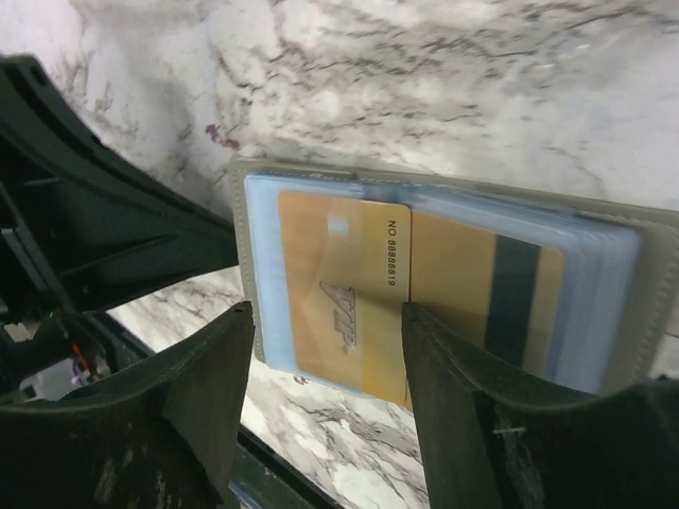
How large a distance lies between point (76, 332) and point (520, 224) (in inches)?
19.40

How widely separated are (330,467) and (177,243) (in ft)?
0.534

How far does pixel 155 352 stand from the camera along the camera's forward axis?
36.4 cm

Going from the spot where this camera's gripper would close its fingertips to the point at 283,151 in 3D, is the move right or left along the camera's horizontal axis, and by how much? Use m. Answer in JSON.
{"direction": "left", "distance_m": 0.020}

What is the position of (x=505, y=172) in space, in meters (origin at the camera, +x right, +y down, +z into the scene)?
(0.050, -0.026, 0.128)

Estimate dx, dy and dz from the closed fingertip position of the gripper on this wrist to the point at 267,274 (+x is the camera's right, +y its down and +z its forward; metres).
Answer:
(-0.027, -0.012, 0.031)

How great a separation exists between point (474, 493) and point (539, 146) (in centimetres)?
9.4

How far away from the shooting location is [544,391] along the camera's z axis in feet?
0.226

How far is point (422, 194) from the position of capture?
134mm

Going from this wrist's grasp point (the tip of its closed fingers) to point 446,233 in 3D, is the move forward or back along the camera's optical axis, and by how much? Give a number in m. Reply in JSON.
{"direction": "back", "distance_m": 0.020}

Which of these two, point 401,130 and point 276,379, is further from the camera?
point 276,379

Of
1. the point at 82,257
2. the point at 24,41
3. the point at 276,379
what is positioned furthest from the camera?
the point at 24,41

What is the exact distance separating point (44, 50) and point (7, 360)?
0.316 metres

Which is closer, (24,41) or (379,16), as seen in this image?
(379,16)

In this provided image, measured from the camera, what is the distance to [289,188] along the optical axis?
15.7 centimetres

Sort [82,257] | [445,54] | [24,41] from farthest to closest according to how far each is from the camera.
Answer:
[24,41], [82,257], [445,54]

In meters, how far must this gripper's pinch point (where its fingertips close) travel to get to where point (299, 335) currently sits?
0.042

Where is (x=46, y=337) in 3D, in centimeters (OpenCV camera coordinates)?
(-32.2, 8.7, 44.6)

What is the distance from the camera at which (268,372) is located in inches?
10.06

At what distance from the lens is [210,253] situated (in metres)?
0.202

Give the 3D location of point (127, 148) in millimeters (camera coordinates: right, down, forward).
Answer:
(-136, -69, 261)

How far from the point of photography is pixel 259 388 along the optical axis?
0.270 metres

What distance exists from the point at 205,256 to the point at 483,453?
0.550ft

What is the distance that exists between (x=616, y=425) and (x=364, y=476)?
8.87 inches

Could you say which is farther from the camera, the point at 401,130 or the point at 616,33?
the point at 401,130

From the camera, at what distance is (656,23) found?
0.313 ft

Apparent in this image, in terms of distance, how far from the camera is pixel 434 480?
97mm
